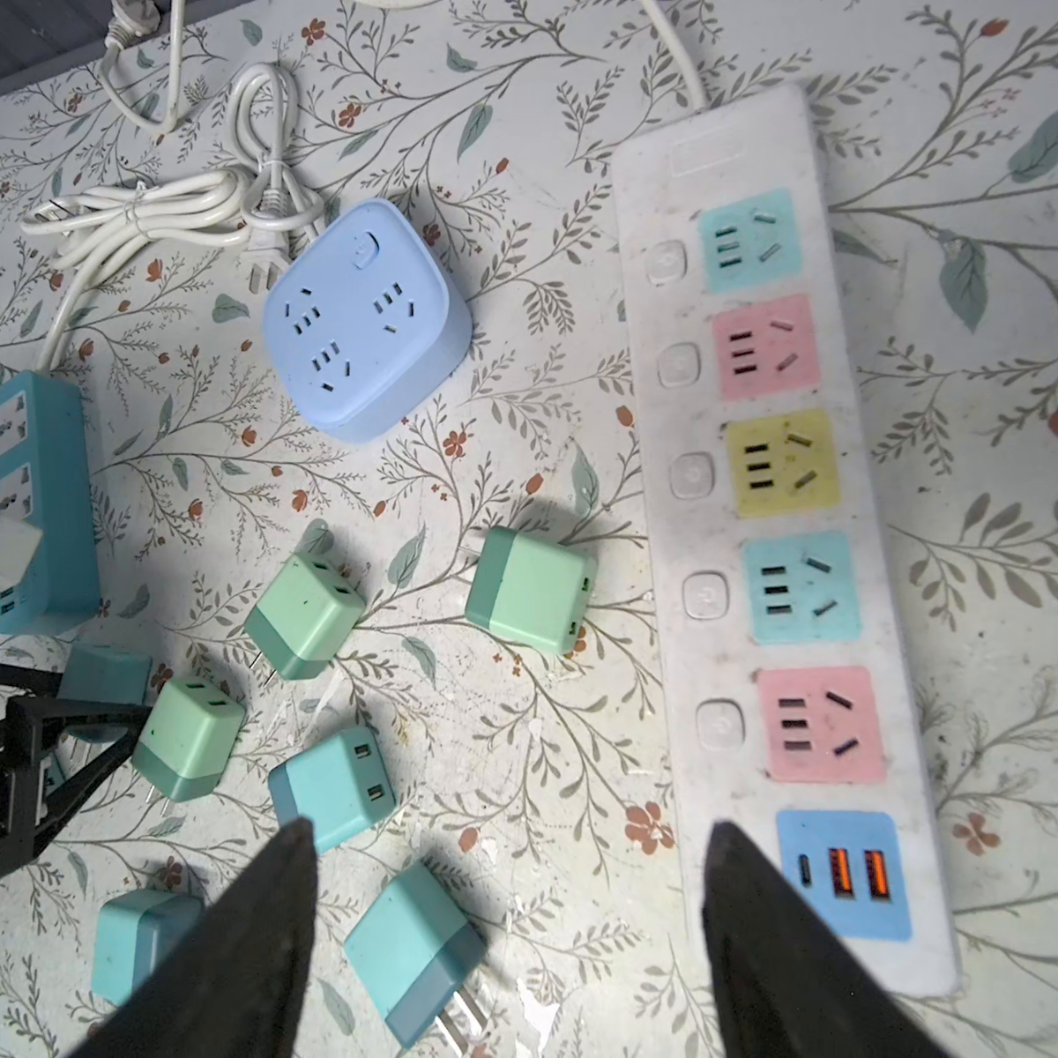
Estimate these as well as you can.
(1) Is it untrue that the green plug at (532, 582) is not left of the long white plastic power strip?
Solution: yes
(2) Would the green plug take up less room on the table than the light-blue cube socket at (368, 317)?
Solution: yes
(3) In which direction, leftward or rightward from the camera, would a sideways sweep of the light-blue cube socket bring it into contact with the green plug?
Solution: rightward
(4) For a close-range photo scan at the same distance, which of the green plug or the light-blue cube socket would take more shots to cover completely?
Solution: the light-blue cube socket
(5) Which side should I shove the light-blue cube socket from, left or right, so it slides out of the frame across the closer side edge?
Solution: right
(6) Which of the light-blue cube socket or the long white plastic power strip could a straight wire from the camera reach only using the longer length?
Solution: the light-blue cube socket
